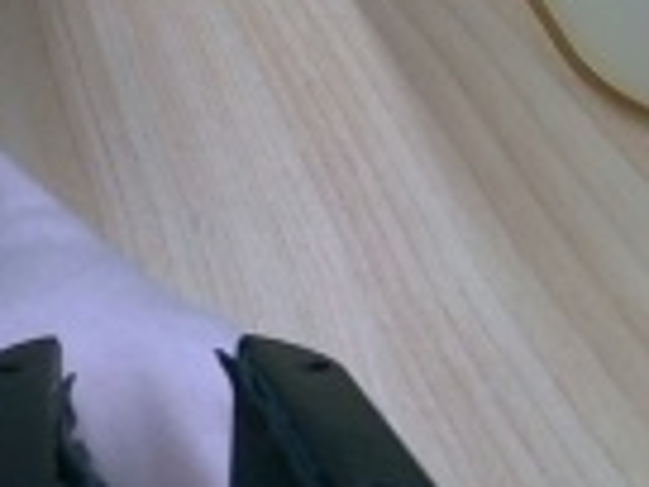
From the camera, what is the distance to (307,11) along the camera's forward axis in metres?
0.217

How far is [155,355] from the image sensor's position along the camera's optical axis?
0.097m

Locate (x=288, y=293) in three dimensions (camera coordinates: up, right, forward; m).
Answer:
(-0.008, -0.006, 0.173)

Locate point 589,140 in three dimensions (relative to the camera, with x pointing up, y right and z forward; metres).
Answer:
(0.019, 0.049, 0.222)

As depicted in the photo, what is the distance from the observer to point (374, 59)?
215 millimetres

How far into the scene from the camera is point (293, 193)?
7.35 inches

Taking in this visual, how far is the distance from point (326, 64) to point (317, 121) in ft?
0.053

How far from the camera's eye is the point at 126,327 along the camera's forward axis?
0.325 ft

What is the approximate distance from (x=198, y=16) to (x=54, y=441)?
0.143m

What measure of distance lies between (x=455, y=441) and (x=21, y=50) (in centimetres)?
10.1

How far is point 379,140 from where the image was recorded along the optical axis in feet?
0.663

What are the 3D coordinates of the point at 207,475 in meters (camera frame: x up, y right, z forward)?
(-0.021, -0.011, 0.095)

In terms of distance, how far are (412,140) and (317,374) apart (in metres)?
0.120

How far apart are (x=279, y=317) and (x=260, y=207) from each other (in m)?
0.022

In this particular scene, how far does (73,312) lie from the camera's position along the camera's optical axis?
9.9 cm

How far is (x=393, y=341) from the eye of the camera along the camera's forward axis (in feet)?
0.574

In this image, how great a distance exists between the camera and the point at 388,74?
8.43 inches
